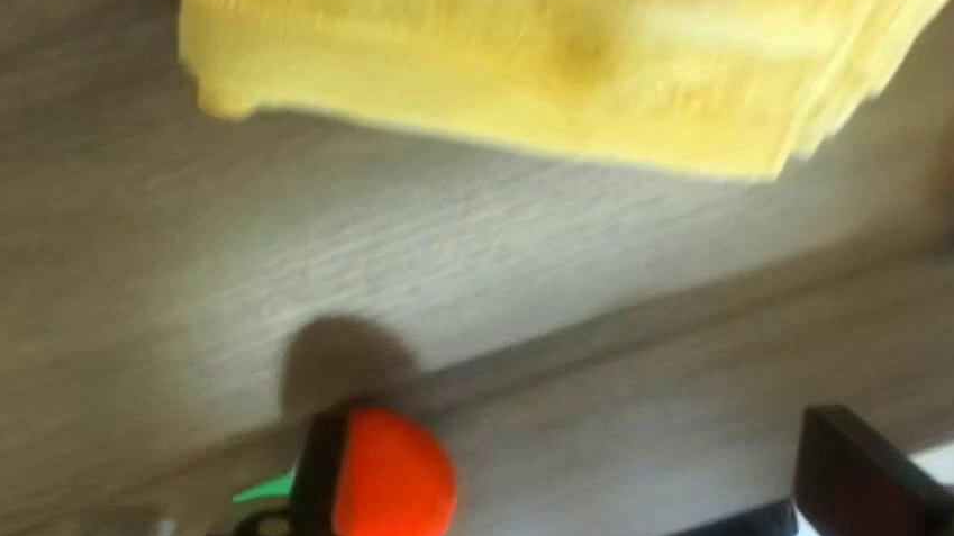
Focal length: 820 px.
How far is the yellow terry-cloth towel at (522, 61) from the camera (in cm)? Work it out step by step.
Real size: about 16.7 cm
Edge pixels: (184, 61), (899, 61)
Apparent size = 899 - 184 = 715 px
Distance from the camera = focal length * real size / apparent size = 820 * 16.7 / 715 = 19.2 cm
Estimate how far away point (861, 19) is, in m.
0.18
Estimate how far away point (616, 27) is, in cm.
17.6
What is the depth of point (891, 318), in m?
0.29
